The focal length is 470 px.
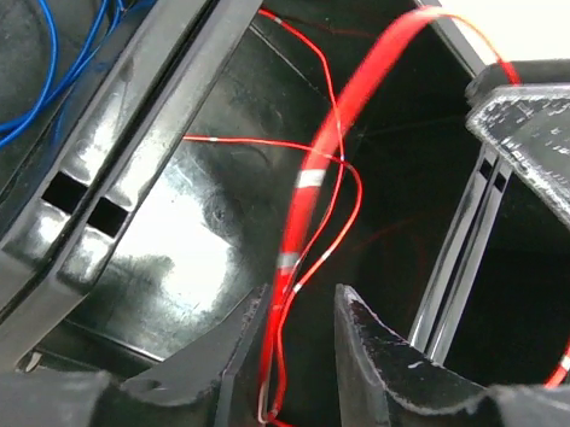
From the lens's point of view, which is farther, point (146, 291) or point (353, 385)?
point (146, 291)

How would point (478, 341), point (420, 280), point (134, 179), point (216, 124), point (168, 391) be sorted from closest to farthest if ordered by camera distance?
1. point (168, 391)
2. point (134, 179)
3. point (420, 280)
4. point (216, 124)
5. point (478, 341)

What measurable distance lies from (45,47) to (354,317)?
140 mm

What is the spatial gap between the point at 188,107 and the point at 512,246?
0.233 metres

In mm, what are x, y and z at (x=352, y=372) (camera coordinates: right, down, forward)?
(12, 30, 86)

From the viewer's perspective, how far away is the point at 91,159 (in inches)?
4.00

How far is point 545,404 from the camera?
31 mm

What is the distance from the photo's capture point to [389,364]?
0.083 meters

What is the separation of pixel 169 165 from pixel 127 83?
8.5cm

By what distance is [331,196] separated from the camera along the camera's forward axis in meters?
0.231

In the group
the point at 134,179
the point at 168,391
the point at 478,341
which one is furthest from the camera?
the point at 478,341

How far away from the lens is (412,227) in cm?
18.9

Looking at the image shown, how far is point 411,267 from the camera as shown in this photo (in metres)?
0.178

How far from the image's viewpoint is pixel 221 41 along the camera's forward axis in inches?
4.67

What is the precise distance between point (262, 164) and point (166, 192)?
0.047 metres

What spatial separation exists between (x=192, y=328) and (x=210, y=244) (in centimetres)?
3.6

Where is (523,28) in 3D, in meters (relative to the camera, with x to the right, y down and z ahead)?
(0.173, -0.134, 0.341)

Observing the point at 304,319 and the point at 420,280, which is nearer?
the point at 420,280

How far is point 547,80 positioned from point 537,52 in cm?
26.0

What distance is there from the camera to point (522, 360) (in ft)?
0.811

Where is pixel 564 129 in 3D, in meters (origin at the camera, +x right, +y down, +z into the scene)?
(0.071, -0.021, 0.119)

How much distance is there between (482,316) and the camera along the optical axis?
0.277 metres

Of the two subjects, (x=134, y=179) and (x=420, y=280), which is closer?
(x=134, y=179)
